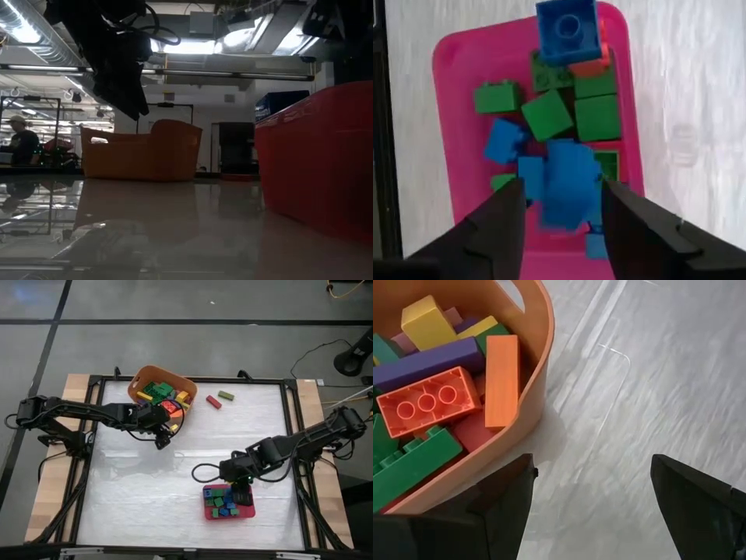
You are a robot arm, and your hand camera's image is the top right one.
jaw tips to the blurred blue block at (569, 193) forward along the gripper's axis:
9 cm
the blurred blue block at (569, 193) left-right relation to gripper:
right
